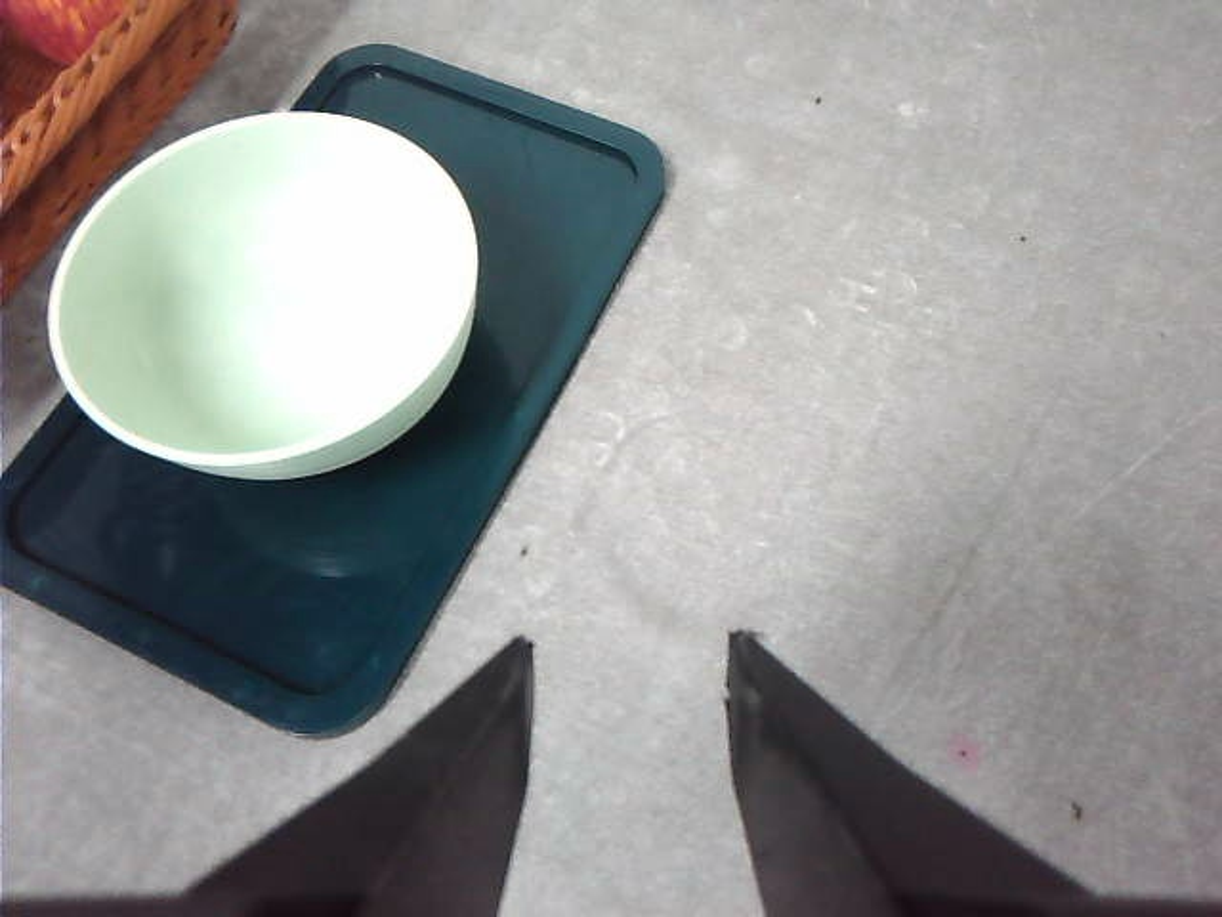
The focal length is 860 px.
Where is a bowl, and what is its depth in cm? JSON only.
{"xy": [260, 314], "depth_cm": 32.8}
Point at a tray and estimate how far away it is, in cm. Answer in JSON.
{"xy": [287, 597], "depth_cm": 29.6}
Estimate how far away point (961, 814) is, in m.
0.078
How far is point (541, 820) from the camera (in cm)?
27.2
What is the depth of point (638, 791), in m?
0.274
